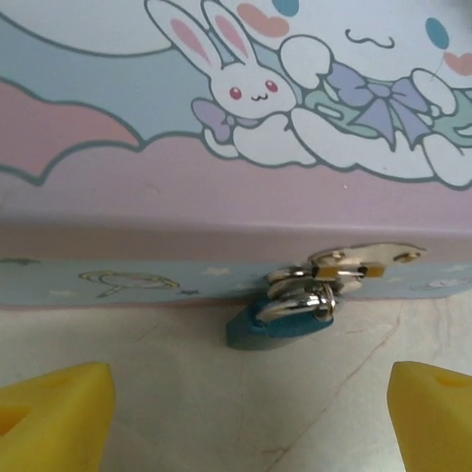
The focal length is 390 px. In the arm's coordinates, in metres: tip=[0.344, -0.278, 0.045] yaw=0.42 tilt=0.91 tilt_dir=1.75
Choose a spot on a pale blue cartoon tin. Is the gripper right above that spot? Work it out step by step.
Pale blue cartoon tin: pixel (234, 147)
Going straight down, the gripper lands at: (225, 388)
Offset right in the picture ~ -0.018 m, after correcting for the viewing angle (in raw pixels, the point is right of the landing spot)
Offset up in the picture ~ 0.029 m
Picture right, in the arm's axes = (cos(yaw), sin(yaw)) = (cos(0.42), sin(0.42)) = (0.913, 0.408)
Picture up, in the arm's axes = (-sin(yaw), cos(yaw)) = (-0.408, 0.913)
Move = offset right * picture right + offset up * picture up = -0.018 * (0.913, 0.408) + 0.029 * (-0.408, 0.913) = (-0.028, 0.019) m
New position = tip + move = (0.344, -0.278) + (-0.028, 0.019) = (0.316, -0.259) m
Length of the move = sqrt((-0.028)**2 + 0.019**2) = 0.034 m
Lined up (within 0.02 m)? 0.034 >= 0.02, so no
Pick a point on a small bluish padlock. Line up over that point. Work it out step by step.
Small bluish padlock: pixel (278, 326)
Going straight down, the gripper lands at: (225, 388)
Offset right in the picture ~ 0.005 m
Offset up in the picture ~ 0.012 m
Picture right, in the arm's axes = (cos(yaw), sin(yaw)) = (cos(0.42), sin(0.42)) = (0.913, 0.408)
Picture up, in the arm's axes = (-sin(yaw), cos(yaw)) = (-0.408, 0.913)
Move = offset right * picture right + offset up * picture up = 0.005 * (0.913, 0.408) + 0.012 * (-0.408, 0.913) = (0.000, 0.013) m
New position = tip + move = (0.344, -0.278) + (0.000, 0.013) = (0.344, -0.265) m
Length of the move = sqrt(0.000**2 + 0.013**2) = 0.013 m
Already lined up (within 0.02 m)? 0.013 < 0.02, so yes
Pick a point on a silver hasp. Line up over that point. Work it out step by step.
Silver hasp: pixel (364, 262)
Going straight down, the gripper lands at: (225, 388)
Offset right in the picture ~ 0.012 m
Offset up in the picture ~ 0.019 m
Picture right, in the arm's axes = (cos(yaw), sin(yaw)) = (cos(0.42), sin(0.42)) = (0.913, 0.408)
Picture up, in the arm's axes = (-sin(yaw), cos(yaw)) = (-0.408, 0.913)
Move = offset right * picture right + offset up * picture up = 0.012 * (0.913, 0.408) + 0.019 * (-0.408, 0.913) = (0.003, 0.022) m
New position = tip + move = (0.344, -0.278) + (0.003, 0.022) = (0.347, -0.256) m
Length of the move = sqrt(0.003**2 + 0.022**2) = 0.022 m
Already lined up (within 0.02 m)? 0.022 >= 0.02, so no
